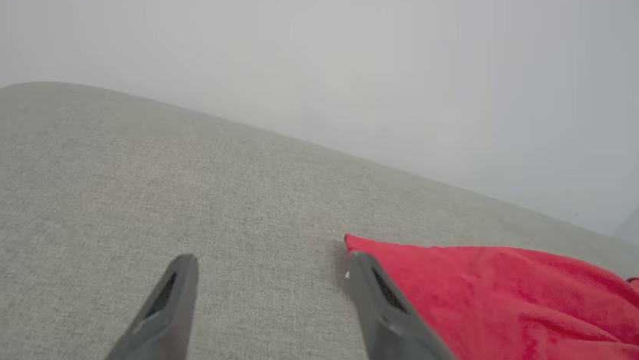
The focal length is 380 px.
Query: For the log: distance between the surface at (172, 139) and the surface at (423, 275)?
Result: about 25.4 cm
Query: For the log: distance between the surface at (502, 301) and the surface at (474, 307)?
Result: about 2.2 cm
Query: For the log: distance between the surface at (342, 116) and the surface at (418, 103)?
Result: about 11.9 cm
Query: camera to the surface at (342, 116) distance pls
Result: about 62.4 cm
